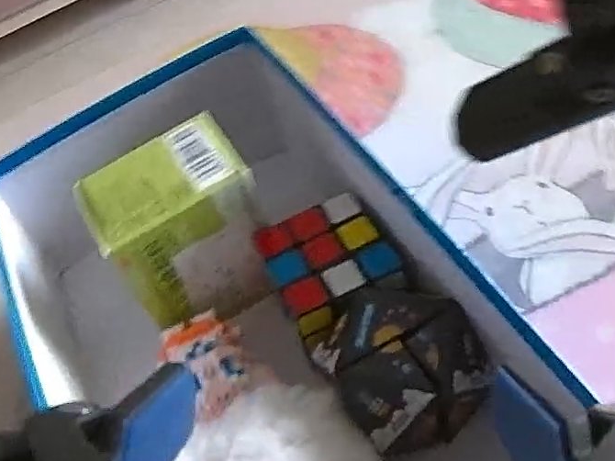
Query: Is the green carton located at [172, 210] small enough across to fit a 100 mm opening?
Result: Yes.
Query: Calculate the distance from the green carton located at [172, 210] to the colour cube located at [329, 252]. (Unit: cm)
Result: About 8.0 cm apart.
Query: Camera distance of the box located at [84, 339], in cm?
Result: Depth: 37.3 cm.
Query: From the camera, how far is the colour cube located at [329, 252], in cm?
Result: The depth is 33.7 cm.
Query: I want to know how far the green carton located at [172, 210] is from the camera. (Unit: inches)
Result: I'd estimate 12.8 in.
